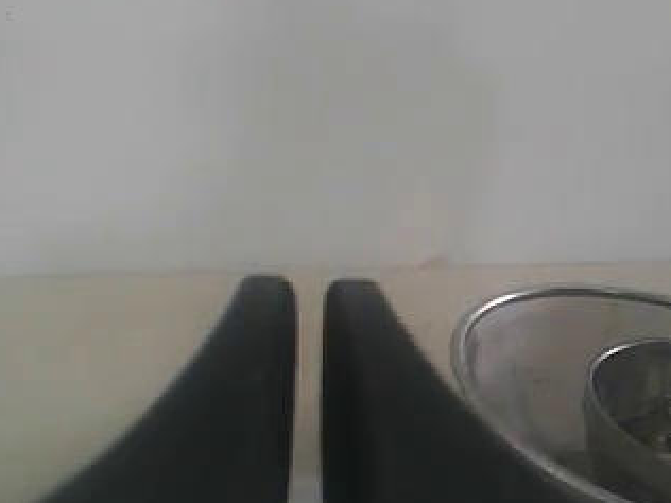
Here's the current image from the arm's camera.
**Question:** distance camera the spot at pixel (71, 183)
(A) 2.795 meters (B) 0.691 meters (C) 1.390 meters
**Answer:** (B) 0.691 meters

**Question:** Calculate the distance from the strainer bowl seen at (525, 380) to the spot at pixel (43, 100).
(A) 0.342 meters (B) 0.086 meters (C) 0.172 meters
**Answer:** (A) 0.342 meters

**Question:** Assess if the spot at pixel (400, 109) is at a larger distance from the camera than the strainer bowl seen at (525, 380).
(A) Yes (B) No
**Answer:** (A) Yes

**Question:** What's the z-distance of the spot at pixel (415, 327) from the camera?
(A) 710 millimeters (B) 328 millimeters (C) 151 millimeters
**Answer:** (A) 710 millimeters

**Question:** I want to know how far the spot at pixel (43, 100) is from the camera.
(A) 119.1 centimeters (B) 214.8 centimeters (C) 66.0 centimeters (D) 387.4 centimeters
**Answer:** (C) 66.0 centimeters

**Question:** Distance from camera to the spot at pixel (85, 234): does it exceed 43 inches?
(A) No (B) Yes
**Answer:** (A) No

